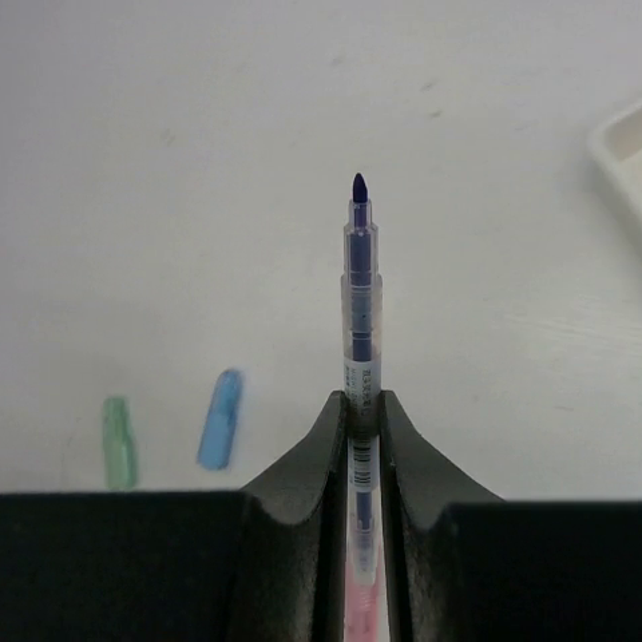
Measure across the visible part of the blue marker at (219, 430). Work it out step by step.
True size ≈ 8.5 cm
Edges: (211, 468), (233, 369)
Apparent size = sqrt((233 - 211)^2 + (468 - 369)^2) = 101 px
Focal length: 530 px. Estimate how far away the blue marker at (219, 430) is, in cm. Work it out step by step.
Depth = focal length * true size / apparent size = 530 * 8.5 / 101 = 44.6 cm
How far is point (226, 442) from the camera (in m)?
0.44
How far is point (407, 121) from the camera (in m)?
0.43
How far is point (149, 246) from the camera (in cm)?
49.8
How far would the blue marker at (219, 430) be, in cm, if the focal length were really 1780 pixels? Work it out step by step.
Depth = focal length * true size / apparent size = 1780 * 8.5 / 101 = 149.8 cm
